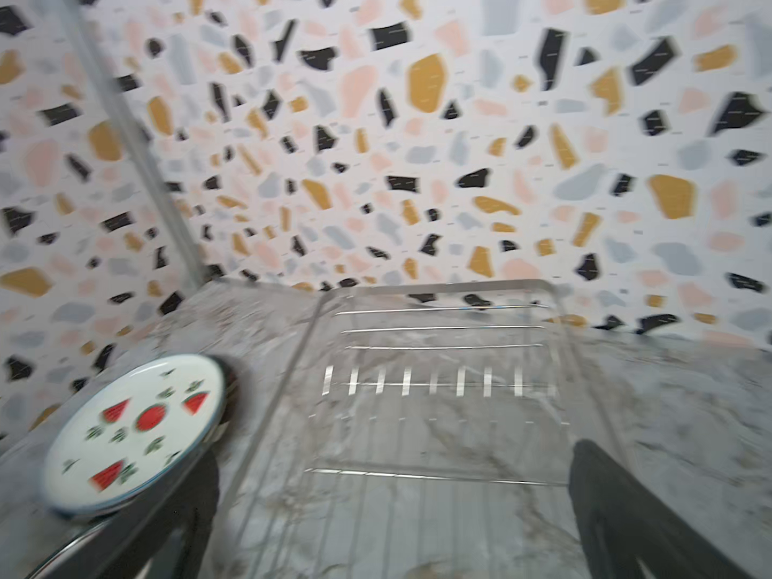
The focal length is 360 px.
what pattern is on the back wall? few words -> terrazzo-style multicolored chips on white
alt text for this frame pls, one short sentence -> An empty metal wire rack sits on a gray marbled surface between two dark gripper fingers, with a decorated round white item to its left.
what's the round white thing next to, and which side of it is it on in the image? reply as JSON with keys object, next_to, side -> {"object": "round white thing", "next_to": "metal wire rack", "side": "left"}
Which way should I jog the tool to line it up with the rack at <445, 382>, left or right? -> Right.
